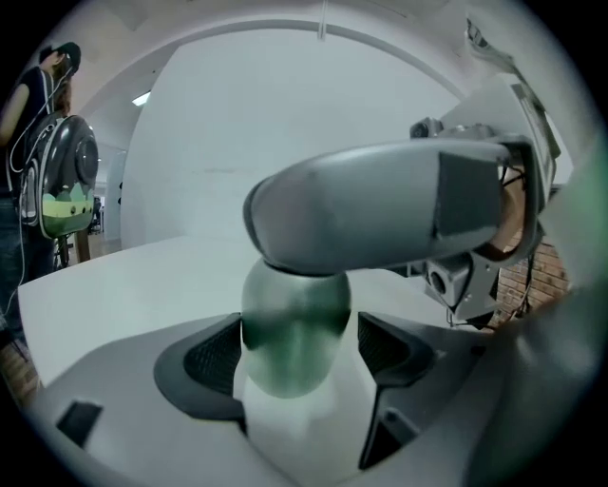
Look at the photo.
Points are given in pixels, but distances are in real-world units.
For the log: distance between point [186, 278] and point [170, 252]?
7 inches
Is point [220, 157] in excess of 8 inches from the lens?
yes
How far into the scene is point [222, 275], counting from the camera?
11 inches
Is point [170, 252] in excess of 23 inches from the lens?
no
